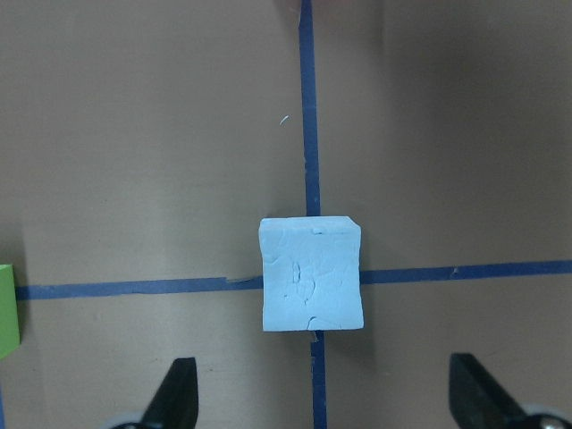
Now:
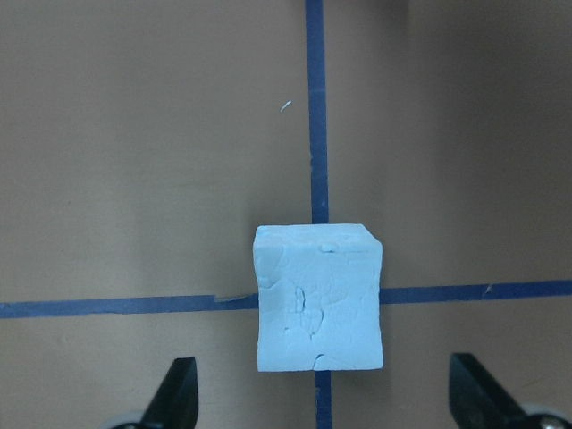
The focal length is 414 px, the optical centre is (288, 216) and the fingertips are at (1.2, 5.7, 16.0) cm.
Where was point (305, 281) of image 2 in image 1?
[300, 257]
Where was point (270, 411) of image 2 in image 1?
[272, 377]
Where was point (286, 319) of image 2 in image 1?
[285, 288]
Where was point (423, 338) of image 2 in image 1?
[401, 312]
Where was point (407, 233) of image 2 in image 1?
[386, 223]
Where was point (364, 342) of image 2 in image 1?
[348, 307]
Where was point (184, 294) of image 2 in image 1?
[201, 277]
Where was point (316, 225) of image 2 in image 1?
[310, 217]
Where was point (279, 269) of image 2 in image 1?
[279, 247]
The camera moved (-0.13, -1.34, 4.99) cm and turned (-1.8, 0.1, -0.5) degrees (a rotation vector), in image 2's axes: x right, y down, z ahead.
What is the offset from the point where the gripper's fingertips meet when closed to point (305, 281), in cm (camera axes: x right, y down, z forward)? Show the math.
Same point in image 1: (300, 257)
Lens distortion: small
Without the rotation = (300, 257) rotated by (1.8, -0.1, 0.5) degrees = (299, 244)
Parallax in y = 244 - 281 = -37 px
Pixels from centre = 244 - 216 = 28 px
Depth = (focal length * move down - pixels from centre * move ahead) / parallax = (414 * (-1.34) - 28 * 4.99) / (-37) = (-554.76 - 139.72) / (-37) = -694.48 / (-37) = 18.8 cm
Right of the camera = (x - centre x) * depth / focal length = (305 - 288) * 18.8 / 414 = 0.8 cm
Down from the camera = (y - centre y) * depth / focal length = (281 - 216) * 18.8 / 414 = 3.0 cm
Offset = (right, down, depth) - fingertips = (0.8, 3.0, 18.8) - (1.2, 5.7, 16.0) = (-0.4, -2.7, 2.8) cm
Between the fingers? no
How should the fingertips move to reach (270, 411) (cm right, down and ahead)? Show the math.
Same point in image 1: (272, 377)
Lens distortion: small
Without the rotation = (272, 377) rotated by (1.8, -0.1, 0.5) degrees = (270, 362)
Parallax in y = 362 - 411 = -49 px
Pixels from centre = 362 - 216 = 146 px
Depth = (focal length * move down - pixels from centre * move ahead) / parallax = (414 * (-1.34) - 146 * 4.99) / (-49) = (-554.76 - 728.54) / (-49) = -1283.3 / (-49) = 26.2 cm
Right of the camera = (x - centre x) * depth / focal length = (270 - 288) * 26.2 / 414 = -1.1 cm
Down from the camera = (y - centre y) * depth / focal length = (411 - 216) * 26.2 / 414 = 12.3 cm
Offset = (right, down, depth) - fingertips = (-1.1, 12.3, 26.2) - (1.2, 5.7, 16.0) = (-2.3, 6.6, 10.2) cm
Between the fingers? no
